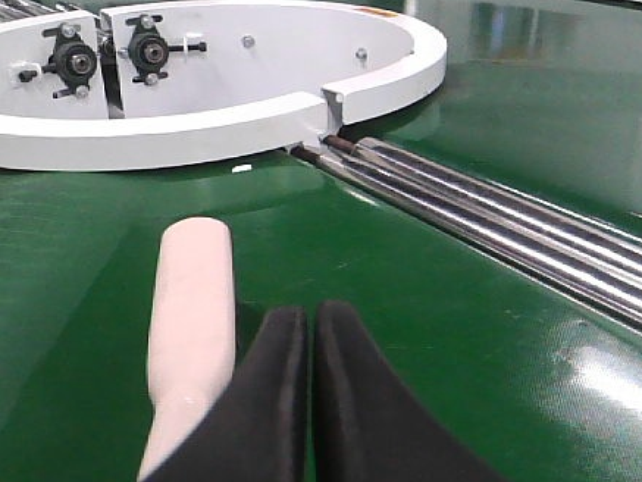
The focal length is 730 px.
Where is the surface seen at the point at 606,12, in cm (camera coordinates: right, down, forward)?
(46.6, -37.5, 118.2)

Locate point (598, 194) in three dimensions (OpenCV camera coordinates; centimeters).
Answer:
(21.6, -3.7, 57.4)

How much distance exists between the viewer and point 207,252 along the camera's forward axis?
37.7 cm

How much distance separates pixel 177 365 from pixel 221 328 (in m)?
0.031

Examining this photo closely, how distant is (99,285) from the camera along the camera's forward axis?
458 mm

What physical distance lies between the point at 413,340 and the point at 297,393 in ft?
1.051

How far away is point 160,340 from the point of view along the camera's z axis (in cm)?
31.7

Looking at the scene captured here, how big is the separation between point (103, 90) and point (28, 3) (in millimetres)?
391

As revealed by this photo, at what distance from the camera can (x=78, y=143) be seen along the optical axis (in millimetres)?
589

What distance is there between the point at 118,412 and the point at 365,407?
0.299m

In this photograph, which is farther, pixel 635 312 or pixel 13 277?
pixel 13 277

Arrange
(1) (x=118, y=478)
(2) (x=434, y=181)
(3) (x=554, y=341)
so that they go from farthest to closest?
(2) (x=434, y=181)
(3) (x=554, y=341)
(1) (x=118, y=478)

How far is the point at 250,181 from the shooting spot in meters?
0.595

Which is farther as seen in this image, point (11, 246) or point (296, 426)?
point (11, 246)

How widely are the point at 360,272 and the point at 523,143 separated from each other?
0.282 meters

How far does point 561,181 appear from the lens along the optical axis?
59.7 cm

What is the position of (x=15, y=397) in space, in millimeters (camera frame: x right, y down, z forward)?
(-152, 78, 371)

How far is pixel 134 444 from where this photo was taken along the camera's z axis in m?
0.342

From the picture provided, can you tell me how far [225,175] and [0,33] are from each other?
1.680 feet

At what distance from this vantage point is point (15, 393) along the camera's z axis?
14.72 inches

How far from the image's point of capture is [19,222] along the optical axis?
53.2 centimetres

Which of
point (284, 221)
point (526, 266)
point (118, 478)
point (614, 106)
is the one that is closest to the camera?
point (118, 478)

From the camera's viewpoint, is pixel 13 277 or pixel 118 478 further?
pixel 13 277
